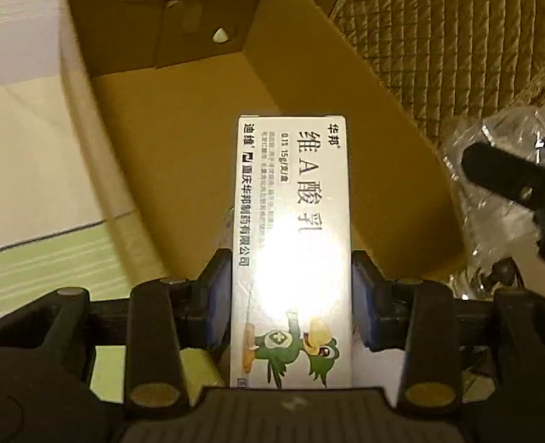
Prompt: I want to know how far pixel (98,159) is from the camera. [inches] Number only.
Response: 11.6

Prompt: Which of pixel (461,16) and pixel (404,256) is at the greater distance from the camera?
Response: pixel (461,16)

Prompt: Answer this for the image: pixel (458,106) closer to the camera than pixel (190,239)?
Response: no

